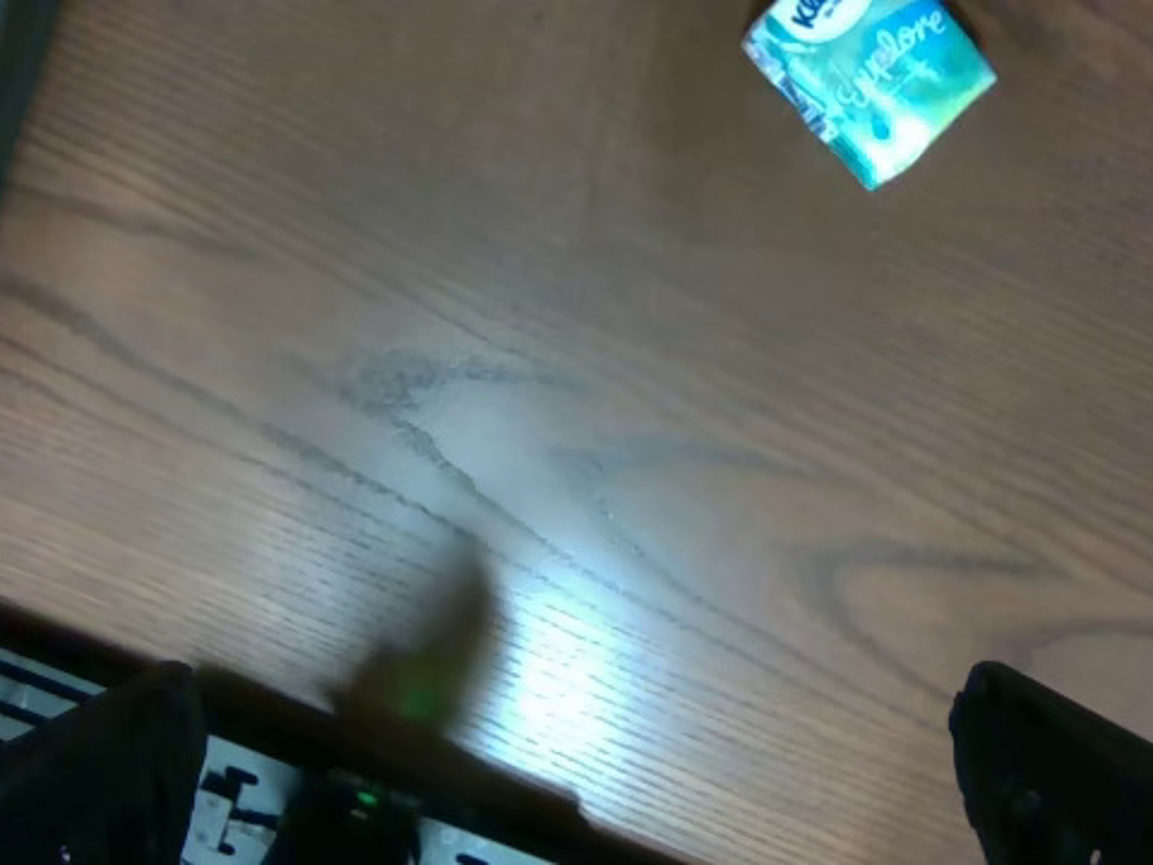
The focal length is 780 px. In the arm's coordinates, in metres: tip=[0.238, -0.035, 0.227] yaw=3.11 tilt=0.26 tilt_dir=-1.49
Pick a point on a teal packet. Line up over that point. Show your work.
Teal packet: at (877, 68)
Spot straight below the gripper: (584, 400)
Gap right in the image: about 0.101 m
Gap up in the image: about 0.124 m
Image right, in the arm's axes = (cos(yaw), sin(yaw)) = (cos(3.11), sin(3.11)) = (-1.000, 0.032)
Image up, in the arm's axes = (-sin(yaw), cos(yaw)) = (-0.032, -1.000)
Move = gap right * image right + gap up * image up = 0.101 * (-1.000, 0.032) + 0.124 * (-0.032, -1.000) = (-0.105, -0.121) m
New position = tip + move = (0.238, -0.035) + (-0.105, -0.121) = (0.133, -0.156) m
Distance to move = sqrt((-0.105)^2 + (-0.121)^2) = 0.160 m
Lined up before the move (within 0.02 m)? 0.160 >= 0.02, so no
